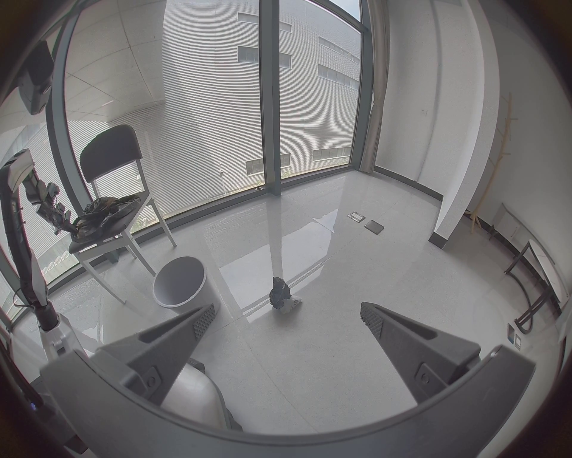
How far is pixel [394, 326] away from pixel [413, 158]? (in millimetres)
2537 mm

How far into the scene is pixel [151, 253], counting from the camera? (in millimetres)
851 mm

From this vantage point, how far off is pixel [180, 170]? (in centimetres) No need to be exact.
97 cm

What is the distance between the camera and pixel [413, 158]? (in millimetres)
1623 mm

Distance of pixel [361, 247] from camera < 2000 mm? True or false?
True

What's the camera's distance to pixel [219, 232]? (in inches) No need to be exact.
40 in

